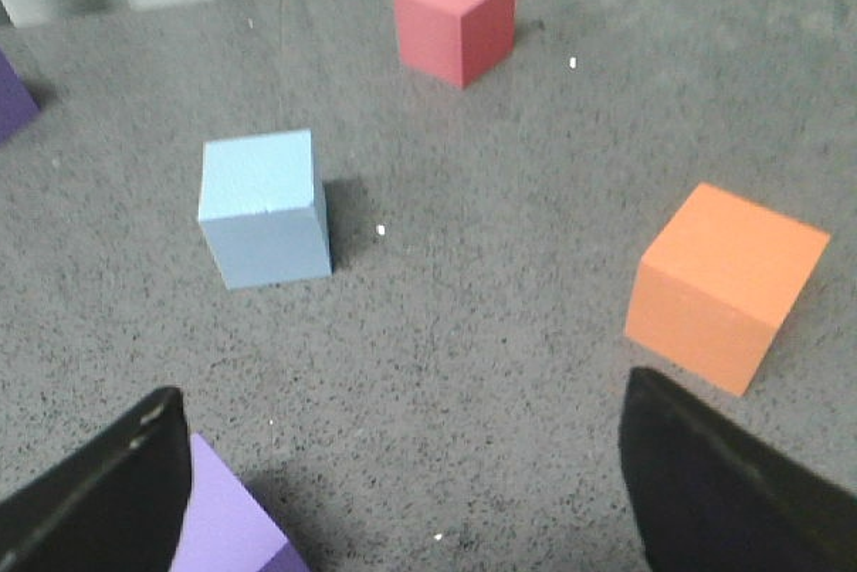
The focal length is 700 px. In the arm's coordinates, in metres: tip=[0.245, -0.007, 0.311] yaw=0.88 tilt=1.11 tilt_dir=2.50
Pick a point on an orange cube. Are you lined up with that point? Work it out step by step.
Orange cube: pixel (722, 276)
Spot straight below the gripper: below the picture
Gap right in the picture ≈ 0.119 m
Gap up in the picture ≈ 0.135 m
Picture right, in the arm's axes = (cos(yaw), sin(yaw)) = (cos(0.88), sin(0.88)) = (0.637, 0.771)
Picture up, in the arm's axes = (-sin(yaw), cos(yaw)) = (-0.771, 0.637)
Move = gap right · picture right + gap up · picture up = 0.119 · (0.637, 0.771) + 0.135 · (-0.771, 0.637) = (-0.028, 0.178) m
New position = tip + move = (0.245, -0.007) + (-0.028, 0.178) = (0.217, 0.171) m
Distance to move = √((-0.028)² + 0.178²) = 0.180 m
Lined up (within 0.02 m)? 0.180 ≥ 0.02, so no
